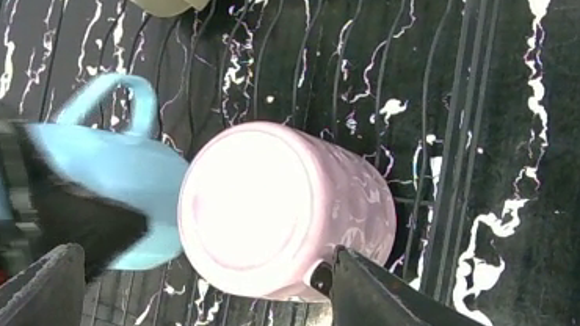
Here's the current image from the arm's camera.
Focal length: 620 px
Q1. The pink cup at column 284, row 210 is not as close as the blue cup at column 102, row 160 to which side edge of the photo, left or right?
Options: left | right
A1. left

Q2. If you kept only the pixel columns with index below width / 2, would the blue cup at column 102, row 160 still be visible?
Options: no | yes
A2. yes

